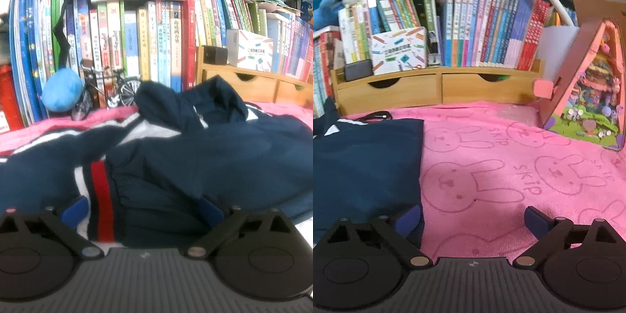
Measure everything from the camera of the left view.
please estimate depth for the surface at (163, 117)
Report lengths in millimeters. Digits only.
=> 257
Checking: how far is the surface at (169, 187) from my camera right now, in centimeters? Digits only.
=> 15.5
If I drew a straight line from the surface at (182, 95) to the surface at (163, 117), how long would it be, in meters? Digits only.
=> 0.098
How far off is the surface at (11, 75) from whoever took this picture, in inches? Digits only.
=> 8.5
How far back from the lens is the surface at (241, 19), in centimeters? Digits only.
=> 32.9
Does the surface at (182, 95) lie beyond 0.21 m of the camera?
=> yes
